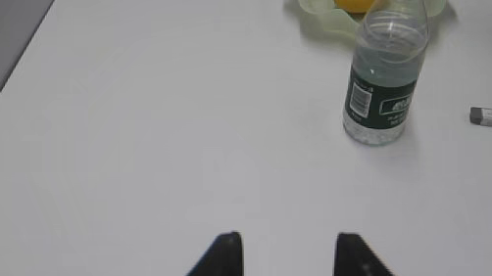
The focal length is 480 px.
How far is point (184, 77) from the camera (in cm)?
51.8
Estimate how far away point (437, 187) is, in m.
0.424
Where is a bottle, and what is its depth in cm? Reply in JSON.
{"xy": [392, 36], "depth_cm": 37.2}
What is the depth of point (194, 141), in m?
0.459
